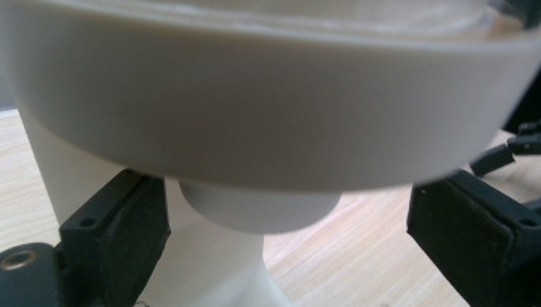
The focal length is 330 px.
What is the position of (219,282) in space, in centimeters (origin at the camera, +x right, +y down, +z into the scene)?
(-3.2, 8.1, 20.2)

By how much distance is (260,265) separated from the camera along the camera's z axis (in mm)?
225

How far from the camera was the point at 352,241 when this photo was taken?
10.49 inches

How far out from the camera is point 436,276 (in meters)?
0.24

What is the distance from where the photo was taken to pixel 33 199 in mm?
283

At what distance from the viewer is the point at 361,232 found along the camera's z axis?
277 millimetres

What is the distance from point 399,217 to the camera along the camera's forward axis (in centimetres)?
29.9

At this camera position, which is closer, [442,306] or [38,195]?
[442,306]

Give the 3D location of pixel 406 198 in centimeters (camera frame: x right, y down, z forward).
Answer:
(13.5, 4.5, 32.7)

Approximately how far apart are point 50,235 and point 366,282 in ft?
0.80

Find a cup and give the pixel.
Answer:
[257,208]

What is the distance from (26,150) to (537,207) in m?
0.50

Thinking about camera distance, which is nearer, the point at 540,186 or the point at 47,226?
the point at 47,226

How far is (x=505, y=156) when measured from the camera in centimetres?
34.8

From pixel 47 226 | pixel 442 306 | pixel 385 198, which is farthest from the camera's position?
pixel 385 198

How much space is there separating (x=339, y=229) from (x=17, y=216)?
0.28 meters

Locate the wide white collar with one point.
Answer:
(261,119)

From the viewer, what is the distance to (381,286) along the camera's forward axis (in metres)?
0.23

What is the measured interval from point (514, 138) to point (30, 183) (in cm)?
48.6
